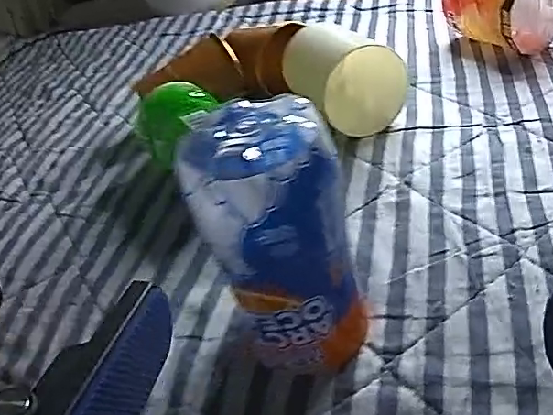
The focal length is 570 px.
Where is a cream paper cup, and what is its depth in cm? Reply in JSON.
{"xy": [354, 78], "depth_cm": 41.5}
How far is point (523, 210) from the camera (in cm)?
33.8
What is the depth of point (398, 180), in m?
0.386
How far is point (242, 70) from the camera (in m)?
0.480
